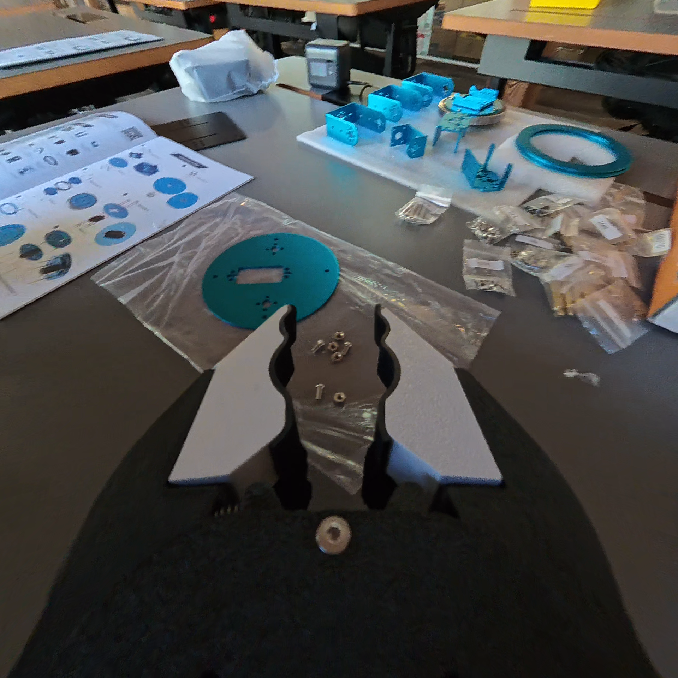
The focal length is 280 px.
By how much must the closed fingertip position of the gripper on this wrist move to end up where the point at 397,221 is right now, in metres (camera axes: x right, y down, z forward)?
(0.062, -0.107, 0.143)

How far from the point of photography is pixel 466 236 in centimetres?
27.7

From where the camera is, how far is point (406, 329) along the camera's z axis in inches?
4.52

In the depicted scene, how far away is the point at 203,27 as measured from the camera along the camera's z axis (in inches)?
79.81

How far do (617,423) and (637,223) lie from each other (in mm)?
222

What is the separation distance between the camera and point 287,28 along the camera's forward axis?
141.6 centimetres

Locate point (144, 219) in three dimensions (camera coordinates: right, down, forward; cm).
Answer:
(-21.3, -13.0, 31.1)

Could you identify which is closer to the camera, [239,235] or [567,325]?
[567,325]

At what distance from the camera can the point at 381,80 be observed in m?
0.56

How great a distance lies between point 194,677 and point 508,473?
0.06m

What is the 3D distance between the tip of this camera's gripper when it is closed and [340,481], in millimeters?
94

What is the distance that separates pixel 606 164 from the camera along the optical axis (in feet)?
1.00

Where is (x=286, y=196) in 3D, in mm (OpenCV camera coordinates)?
(-61, -166, 330)

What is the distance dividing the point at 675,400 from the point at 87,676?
27.7cm

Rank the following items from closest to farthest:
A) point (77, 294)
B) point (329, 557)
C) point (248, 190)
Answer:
1. point (329, 557)
2. point (77, 294)
3. point (248, 190)

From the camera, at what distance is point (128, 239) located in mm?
292

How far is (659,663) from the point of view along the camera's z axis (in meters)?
0.11

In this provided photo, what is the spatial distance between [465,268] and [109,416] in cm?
28.9

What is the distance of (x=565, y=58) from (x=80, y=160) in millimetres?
1408

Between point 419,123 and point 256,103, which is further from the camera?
point 256,103

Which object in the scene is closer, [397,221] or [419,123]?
[397,221]

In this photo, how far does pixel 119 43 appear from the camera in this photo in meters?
0.83

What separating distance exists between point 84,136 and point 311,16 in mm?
1599

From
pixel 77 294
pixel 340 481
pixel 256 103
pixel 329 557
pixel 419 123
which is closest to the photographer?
pixel 329 557

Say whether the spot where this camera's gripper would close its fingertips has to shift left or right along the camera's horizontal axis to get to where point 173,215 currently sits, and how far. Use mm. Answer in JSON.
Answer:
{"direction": "left", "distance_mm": 182}

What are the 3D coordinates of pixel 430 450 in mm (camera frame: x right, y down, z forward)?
(22, 27, 68)

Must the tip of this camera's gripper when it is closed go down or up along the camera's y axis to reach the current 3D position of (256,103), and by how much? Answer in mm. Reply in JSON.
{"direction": "up", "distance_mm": 409}
